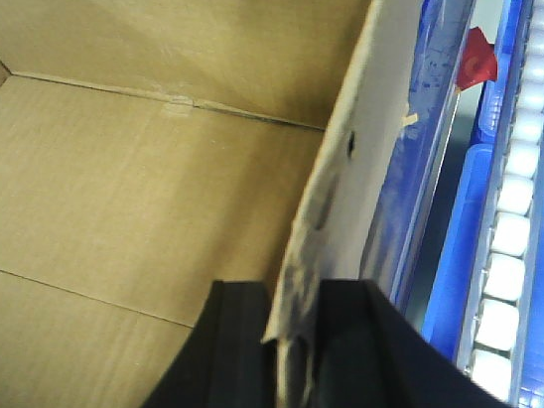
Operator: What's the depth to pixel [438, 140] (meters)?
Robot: It's about 0.404 m away.
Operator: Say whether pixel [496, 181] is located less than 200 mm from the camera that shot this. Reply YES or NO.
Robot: NO.
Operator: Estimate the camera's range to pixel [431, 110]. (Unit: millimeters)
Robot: Estimated at 408 mm.
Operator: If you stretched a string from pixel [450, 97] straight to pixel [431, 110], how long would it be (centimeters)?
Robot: About 3.7 cm, straight-line.
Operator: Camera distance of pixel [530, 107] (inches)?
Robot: Somewhere near 17.2 in.
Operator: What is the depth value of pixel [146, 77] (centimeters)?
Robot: Estimated at 35.3 cm.
